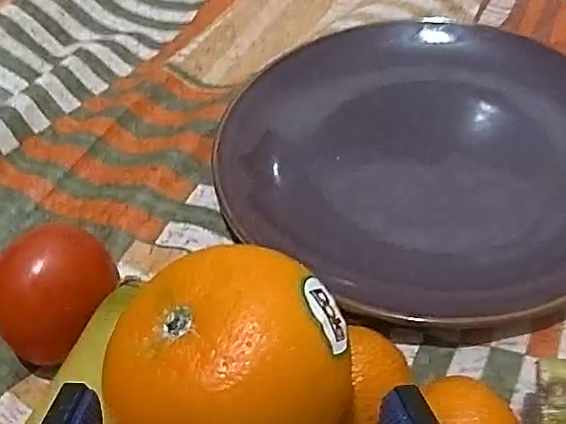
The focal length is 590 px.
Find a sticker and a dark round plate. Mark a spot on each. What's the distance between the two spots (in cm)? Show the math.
Sticker: pixel (319, 297), depth ≈ 13.2 cm
Dark round plate: pixel (446, 172), depth ≈ 24.0 cm
Offset in the image plane ≈ 8.4 cm
Depth offset = 24.0 − 13.2 = 10.8 cm
Straight-line distance = √(offset in the image plane² + depth offset²) = √(8.4² + 10.8²) = 13.7 cm
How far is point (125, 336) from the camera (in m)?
0.14
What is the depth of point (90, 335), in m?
0.18
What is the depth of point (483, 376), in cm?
17.3
